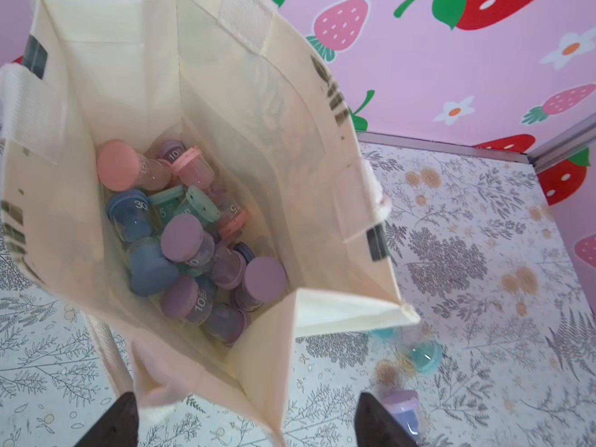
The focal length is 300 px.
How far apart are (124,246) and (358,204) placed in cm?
23.5

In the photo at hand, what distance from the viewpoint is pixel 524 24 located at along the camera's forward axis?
44.9 cm

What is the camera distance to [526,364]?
0.492 metres

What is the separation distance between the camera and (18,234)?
0.125 meters

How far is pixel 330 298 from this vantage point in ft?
0.497

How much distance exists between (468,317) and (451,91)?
0.327m

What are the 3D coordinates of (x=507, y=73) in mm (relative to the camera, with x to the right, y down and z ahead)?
(306, -210, 517)

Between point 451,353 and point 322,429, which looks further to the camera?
point 451,353

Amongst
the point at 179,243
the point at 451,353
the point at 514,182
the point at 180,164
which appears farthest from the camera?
the point at 514,182

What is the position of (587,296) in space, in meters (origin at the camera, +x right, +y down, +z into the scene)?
(0.508, 0.123, 0.633)

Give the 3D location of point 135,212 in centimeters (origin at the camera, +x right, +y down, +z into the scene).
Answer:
(-16.4, -1.0, 28.2)

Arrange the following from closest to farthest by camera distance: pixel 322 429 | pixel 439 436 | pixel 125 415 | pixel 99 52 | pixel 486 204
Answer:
pixel 125 415 → pixel 99 52 → pixel 322 429 → pixel 439 436 → pixel 486 204

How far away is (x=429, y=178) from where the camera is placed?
1.857ft

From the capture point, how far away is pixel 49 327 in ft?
0.958

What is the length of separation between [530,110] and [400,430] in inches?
26.49

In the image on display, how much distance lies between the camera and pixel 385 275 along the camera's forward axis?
6.71 inches

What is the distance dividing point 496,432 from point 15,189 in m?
0.567

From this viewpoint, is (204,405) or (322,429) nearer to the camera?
(204,405)

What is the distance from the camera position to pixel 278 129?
0.253m

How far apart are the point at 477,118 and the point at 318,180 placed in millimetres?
491

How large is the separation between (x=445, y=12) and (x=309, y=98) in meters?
0.307

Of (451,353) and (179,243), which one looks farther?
(451,353)

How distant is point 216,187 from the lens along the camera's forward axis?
346mm
